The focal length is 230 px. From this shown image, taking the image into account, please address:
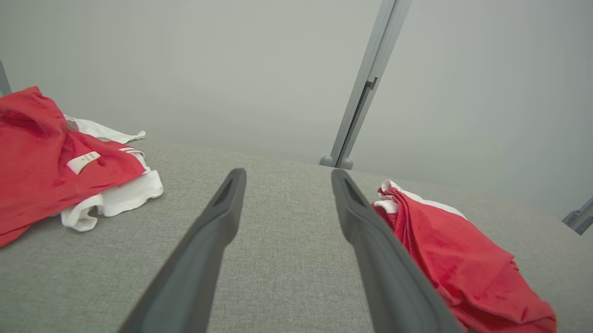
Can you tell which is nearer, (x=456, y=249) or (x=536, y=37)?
(x=456, y=249)

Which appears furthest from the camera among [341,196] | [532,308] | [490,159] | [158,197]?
[490,159]

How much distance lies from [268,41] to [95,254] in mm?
543

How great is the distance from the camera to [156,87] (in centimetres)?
61.4

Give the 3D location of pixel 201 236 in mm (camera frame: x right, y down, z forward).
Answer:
(-29, 24, 69)

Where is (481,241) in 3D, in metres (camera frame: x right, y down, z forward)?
(0.205, 0.091, 0.239)

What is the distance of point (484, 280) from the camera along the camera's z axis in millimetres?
197

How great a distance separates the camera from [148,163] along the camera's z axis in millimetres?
327

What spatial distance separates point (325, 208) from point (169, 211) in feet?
0.639

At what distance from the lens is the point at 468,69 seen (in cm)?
59.6

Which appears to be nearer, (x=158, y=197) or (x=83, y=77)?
(x=158, y=197)

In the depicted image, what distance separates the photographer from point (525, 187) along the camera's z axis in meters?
0.800

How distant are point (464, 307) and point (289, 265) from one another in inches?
6.30

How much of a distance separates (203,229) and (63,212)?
24.2cm

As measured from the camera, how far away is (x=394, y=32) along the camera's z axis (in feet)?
1.825

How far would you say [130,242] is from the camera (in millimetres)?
213

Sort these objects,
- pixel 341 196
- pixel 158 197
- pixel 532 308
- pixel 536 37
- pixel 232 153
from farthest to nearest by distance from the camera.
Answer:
pixel 536 37 > pixel 232 153 > pixel 158 197 > pixel 532 308 > pixel 341 196

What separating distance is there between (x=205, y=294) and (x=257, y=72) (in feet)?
1.985

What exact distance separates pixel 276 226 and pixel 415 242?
0.489 feet

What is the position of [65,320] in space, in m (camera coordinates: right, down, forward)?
(-0.169, 0.119, 0.152)

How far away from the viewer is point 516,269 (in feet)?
0.723

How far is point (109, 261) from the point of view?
19.5 centimetres

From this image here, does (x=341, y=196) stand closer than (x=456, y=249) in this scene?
Yes
